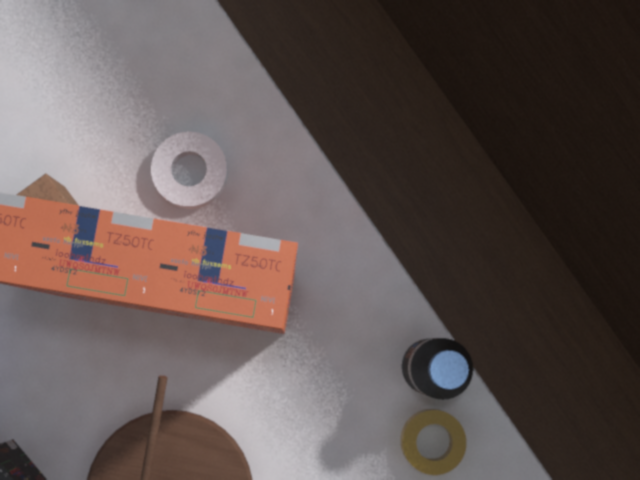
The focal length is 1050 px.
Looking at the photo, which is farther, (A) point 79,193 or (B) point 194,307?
(A) point 79,193

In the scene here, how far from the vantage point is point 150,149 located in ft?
3.151

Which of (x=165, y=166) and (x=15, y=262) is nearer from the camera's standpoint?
(x=15, y=262)

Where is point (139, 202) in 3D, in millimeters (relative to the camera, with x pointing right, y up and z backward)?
(-164, 34, -955)

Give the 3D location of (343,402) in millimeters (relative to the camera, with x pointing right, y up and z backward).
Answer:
(21, -146, -943)

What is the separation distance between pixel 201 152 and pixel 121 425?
0.254 m

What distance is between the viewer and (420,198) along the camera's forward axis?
177.6 cm

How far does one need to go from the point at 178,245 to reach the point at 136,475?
334 mm

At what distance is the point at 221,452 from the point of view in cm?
92.2

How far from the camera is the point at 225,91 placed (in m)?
0.968

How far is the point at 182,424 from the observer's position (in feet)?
3.028

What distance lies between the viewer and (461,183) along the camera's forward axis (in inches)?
70.11

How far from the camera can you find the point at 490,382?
1749 millimetres

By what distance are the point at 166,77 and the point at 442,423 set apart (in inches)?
15.80

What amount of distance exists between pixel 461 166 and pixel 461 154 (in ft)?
0.068

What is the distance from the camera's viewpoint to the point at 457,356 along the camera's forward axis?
833 mm

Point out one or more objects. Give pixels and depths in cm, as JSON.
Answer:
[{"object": "bottle", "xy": [437, 368], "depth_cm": 83.1}]

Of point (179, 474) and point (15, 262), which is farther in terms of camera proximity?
point (179, 474)
